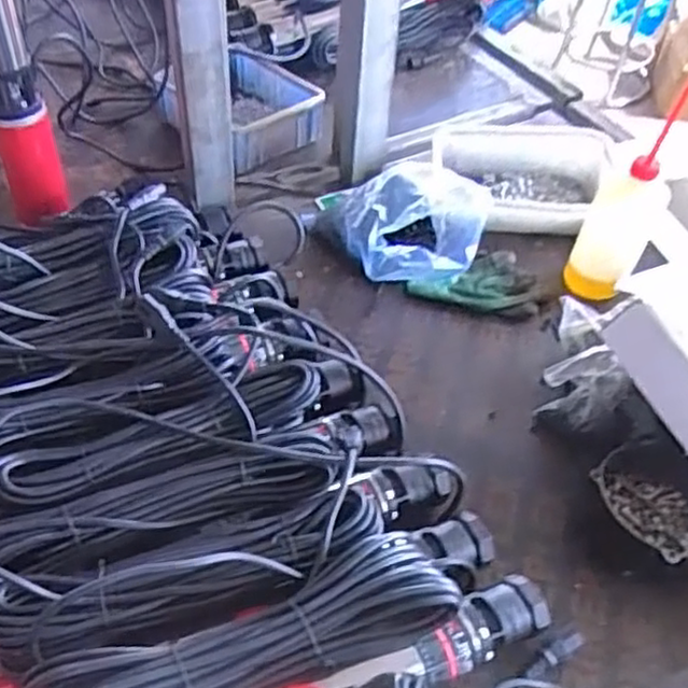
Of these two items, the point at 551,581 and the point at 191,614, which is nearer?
the point at 191,614

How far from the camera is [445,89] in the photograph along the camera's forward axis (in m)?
1.523

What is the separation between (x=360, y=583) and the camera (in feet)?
1.896

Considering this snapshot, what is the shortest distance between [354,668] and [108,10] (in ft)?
5.338

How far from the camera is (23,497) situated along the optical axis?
606 mm

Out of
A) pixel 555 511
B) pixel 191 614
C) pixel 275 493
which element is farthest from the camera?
pixel 555 511

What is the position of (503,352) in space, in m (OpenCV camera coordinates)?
(0.188, 0.021, 0.948)

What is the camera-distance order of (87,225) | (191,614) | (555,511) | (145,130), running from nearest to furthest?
(191,614) < (555,511) < (87,225) < (145,130)

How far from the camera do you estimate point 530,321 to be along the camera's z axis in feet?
3.265

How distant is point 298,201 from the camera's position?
1.163 metres

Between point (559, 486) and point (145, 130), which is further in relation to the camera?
point (145, 130)

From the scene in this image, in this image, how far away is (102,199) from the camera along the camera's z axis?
93.9 centimetres

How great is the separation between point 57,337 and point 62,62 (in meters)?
0.922

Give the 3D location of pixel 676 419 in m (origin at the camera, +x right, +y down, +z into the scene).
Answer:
(0.323, 0.085, 0.776)

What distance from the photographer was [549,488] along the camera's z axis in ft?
2.610

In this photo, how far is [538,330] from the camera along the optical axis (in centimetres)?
98.9

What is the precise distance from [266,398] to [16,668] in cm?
34.6

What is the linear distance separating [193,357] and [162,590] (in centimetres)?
25.9

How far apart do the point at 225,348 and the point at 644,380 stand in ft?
1.428

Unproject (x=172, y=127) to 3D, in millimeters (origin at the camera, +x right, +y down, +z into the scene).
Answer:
(-311, -365, 1300)

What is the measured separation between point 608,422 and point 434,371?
20.4 centimetres

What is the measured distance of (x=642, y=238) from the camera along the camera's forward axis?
1.060 metres
